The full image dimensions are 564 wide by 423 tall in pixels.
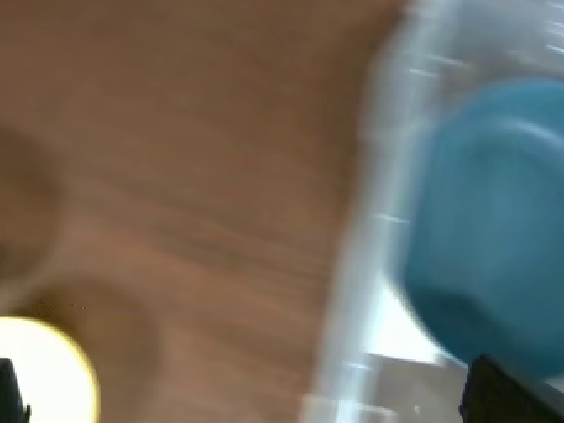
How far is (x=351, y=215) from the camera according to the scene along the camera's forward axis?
43.5cm

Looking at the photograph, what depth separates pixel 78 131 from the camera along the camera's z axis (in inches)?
15.80

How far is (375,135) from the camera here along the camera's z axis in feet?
1.430

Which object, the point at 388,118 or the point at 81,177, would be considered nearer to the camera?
the point at 81,177

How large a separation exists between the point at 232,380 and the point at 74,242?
16.0 cm

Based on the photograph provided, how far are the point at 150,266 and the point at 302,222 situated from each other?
4.81 inches

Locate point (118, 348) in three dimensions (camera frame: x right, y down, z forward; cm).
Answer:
(-12.4, 10.3, 40.8)

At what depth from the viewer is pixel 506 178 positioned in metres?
0.426

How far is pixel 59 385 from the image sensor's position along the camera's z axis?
15.31 inches

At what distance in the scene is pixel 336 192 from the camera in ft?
1.419

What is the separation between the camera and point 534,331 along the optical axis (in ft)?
1.348

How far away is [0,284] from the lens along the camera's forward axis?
39.4 centimetres

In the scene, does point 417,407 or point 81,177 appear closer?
point 81,177

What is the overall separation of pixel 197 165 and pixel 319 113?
0.104m

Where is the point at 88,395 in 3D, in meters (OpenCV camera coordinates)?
(-0.137, 0.129, 0.379)

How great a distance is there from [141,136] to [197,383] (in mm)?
193

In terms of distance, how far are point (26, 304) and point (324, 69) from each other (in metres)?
0.290

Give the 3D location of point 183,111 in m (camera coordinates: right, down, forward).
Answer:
(-0.076, -0.077, 0.413)

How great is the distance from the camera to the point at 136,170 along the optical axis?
1.340ft

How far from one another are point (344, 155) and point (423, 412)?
0.702ft
